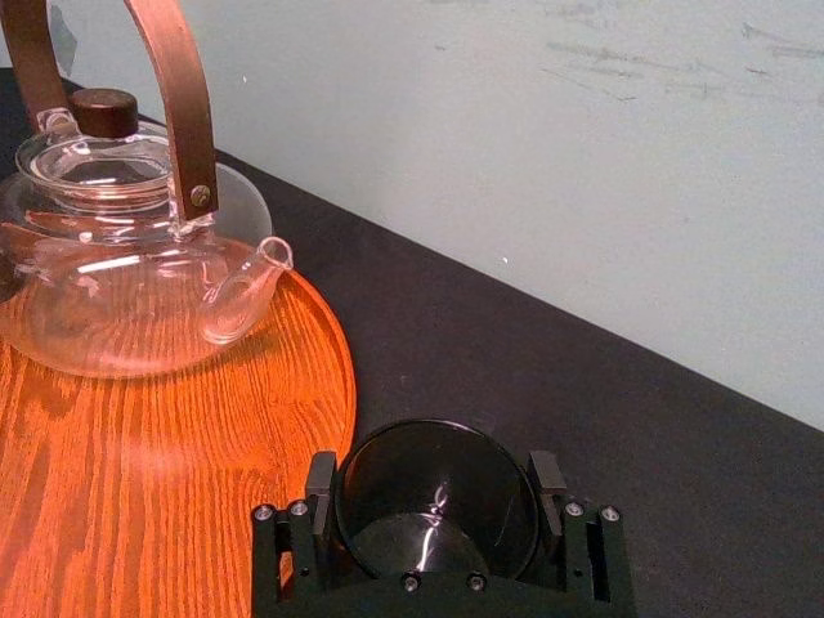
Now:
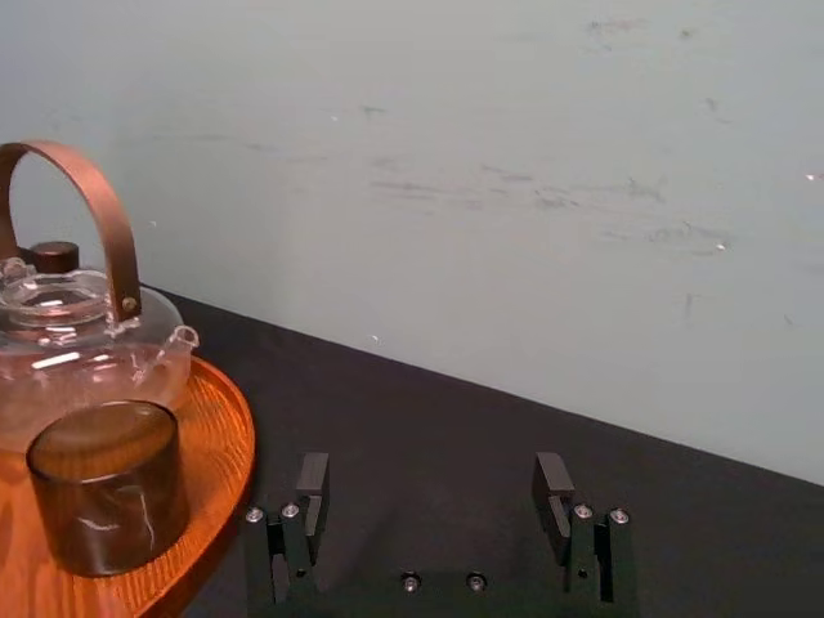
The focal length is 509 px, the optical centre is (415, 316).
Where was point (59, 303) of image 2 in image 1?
[113, 181]
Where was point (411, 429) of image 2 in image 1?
[554, 402]
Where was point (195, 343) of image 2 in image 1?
[287, 263]
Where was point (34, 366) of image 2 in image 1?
[79, 270]
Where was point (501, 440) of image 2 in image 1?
[677, 440]
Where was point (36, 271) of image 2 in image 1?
[80, 131]
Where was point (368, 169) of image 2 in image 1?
[545, 20]
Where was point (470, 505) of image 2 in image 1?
[643, 542]
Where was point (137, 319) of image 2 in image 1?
[210, 217]
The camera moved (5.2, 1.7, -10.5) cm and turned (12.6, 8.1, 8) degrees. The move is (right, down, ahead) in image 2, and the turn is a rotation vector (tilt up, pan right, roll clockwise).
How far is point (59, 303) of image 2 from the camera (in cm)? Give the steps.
In image 1: (113, 181)
Lens distortion: small
With the camera's turn undone = (113, 181) rotated by (-12.6, -8.1, -8) degrees = (6, 339)
Parallax in x = 6 − 59 = -53 px
Pixels from centre = 6 − 415 = -409 px
Depth = (focal length × move right − pixels from centre × move ahead) ÷ parallax = (509 × 5.2 − (-409) × (-10.5)) ÷ (-53) = (2646.8 − 4294.5) ÷ (-53) = -1647.7 ÷ (-53) = 31.1 cm
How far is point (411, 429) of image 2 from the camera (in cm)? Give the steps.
In image 1: (554, 402)
Lens distortion: small
With the camera's turn undone = (554, 402) rotated by (-12.6, -8.1, -8) degrees = (504, 502)
Parallax in x = 504 − 411 = 93 px
Pixels from centre = 504 − 415 = 89 px
Depth = (focal length × move right − pixels from centre × move ahead) ÷ parallax = (509 × 5.2 − 89 × (-10.5)) ÷ 93 = (2646.8 − (-934.5)) ÷ 93 = 3581.3 ÷ 93 = 38.5 cm
